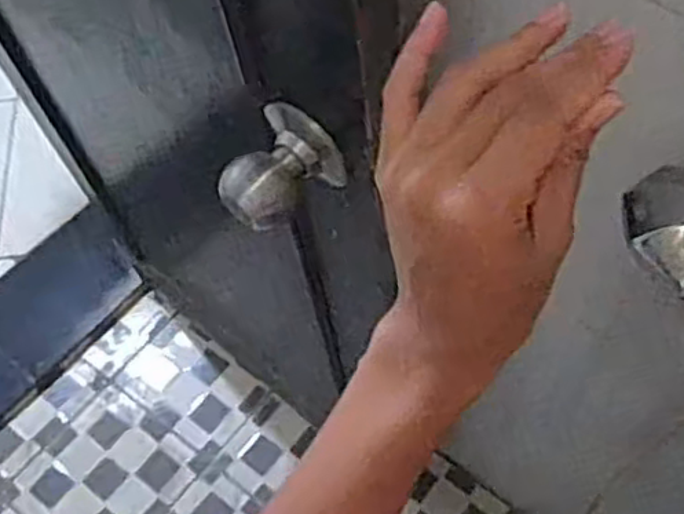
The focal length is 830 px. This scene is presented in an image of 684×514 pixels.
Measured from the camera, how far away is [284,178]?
539 millimetres

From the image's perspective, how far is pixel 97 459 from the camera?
1475 millimetres

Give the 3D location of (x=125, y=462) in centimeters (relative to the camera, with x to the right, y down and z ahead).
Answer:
(-35.0, 34.0, 146.8)

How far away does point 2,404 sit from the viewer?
5.199 ft

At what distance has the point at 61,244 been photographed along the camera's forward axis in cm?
167.3

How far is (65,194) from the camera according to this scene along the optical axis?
1.694m

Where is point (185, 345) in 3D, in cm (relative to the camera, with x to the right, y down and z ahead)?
(-27.3, 15.7, 156.0)

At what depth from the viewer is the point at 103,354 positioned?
1568 mm

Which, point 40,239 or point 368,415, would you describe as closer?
point 368,415

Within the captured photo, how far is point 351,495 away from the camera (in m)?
0.323

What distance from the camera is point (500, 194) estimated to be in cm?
26.0

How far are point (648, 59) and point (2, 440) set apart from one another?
1.370 metres

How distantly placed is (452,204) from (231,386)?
131.0 cm

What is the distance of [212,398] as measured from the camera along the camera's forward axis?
1.521m

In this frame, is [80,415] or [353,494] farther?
[80,415]

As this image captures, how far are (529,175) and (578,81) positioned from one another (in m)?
0.036

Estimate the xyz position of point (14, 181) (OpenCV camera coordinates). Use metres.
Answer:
(-0.631, -0.153, 1.737)

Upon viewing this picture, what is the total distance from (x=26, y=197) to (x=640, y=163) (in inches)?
56.91

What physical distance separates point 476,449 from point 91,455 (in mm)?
649

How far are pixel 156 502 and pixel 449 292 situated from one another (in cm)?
125.7
